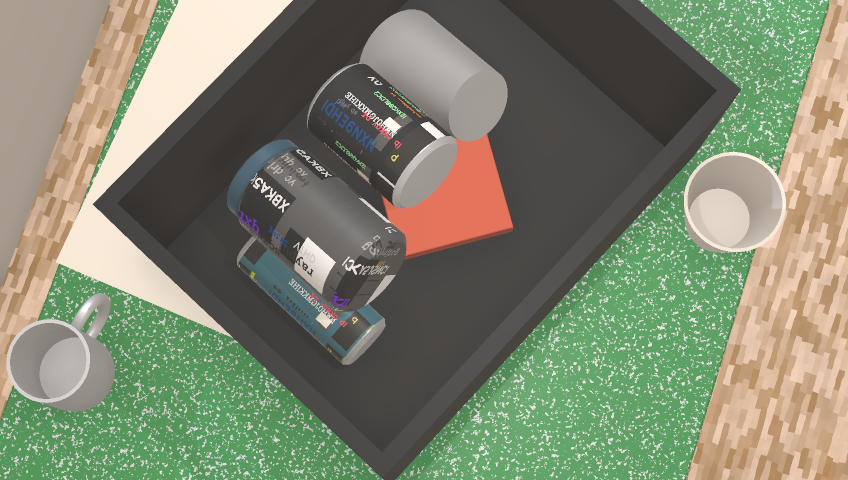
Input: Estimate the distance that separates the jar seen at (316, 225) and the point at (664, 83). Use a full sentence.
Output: Between the jar seen at (316, 225) and the point at (664, 83), the distance is 0.30 meters.
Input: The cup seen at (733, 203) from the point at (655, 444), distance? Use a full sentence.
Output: The estimated distance from the point at (655, 444) to the cup seen at (733, 203) is 0.23 meters.
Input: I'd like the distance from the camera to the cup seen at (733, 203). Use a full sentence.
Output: The cup seen at (733, 203) has a depth from the camera of 1.43 meters.
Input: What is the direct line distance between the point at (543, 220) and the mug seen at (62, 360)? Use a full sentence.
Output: distance from the point at (543, 220) to the mug seen at (62, 360) is roughly 0.44 meters
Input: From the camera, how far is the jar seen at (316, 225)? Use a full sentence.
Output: The jar seen at (316, 225) is at a depth of 1.29 meters.
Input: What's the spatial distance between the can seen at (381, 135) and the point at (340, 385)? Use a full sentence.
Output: A straight line from the can seen at (381, 135) to the point at (340, 385) would be 0.24 meters long.
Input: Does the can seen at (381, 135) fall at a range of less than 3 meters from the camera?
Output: Yes.
